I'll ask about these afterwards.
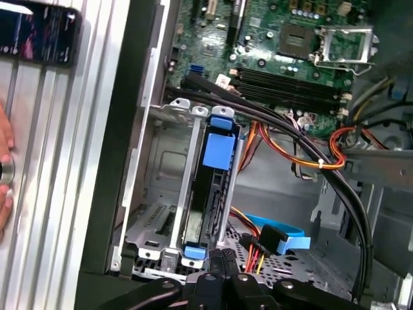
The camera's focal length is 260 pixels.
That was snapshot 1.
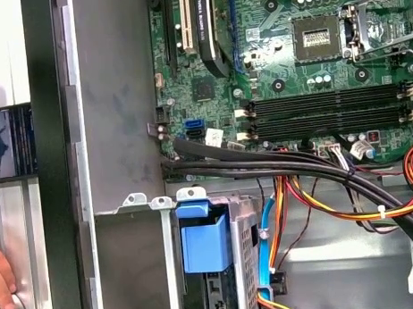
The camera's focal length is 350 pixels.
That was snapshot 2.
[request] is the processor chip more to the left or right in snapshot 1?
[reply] right
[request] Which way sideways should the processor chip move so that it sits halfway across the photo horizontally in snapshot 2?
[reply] left
